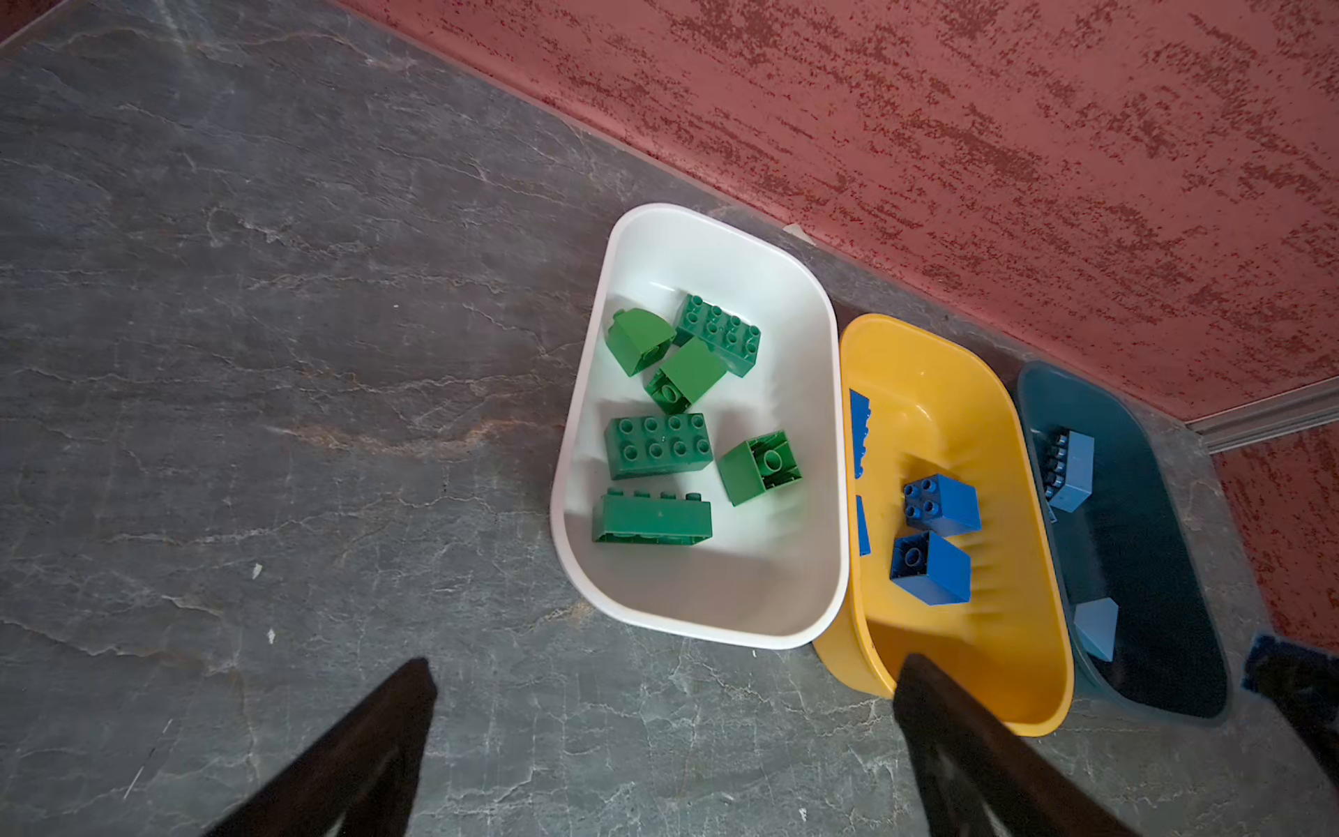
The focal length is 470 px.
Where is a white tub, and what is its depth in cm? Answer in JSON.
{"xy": [750, 588], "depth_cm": 29.3}
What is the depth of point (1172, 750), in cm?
38.1
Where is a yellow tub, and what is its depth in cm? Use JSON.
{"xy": [941, 408], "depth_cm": 40.4}
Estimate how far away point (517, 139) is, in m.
0.376
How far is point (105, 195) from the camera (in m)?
0.257
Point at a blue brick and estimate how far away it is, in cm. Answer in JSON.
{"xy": [941, 507], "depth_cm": 34.1}
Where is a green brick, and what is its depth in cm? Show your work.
Position in the image: (653, 446)
Opposite edges: (606, 449), (708, 439)
Apparent span = sqrt((708 - 606)^2 + (449 - 439)^2) = 102 px
Actual span: about 6.4 cm
Distance = focal length * actual span / apparent span = 470 * 6.4 / 102 = 29.5 cm
